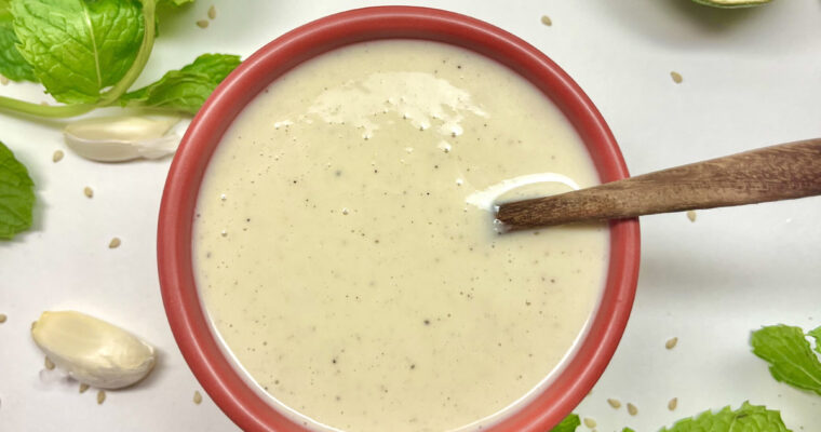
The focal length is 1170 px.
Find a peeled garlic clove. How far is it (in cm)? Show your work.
Pixel: (93, 349)
Edge pixels: (31, 325), (150, 370)
Size in the image = √((150 - 31)² + (370 - 325)²) = 127 px
Actual size ≈ 3.1 cm
Distance from the camera = focal length · actual size / size in the image = 1170 · 3.1 / 127 = 28.6 cm
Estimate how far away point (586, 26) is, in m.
0.296
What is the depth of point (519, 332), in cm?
26.1
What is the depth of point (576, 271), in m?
0.263
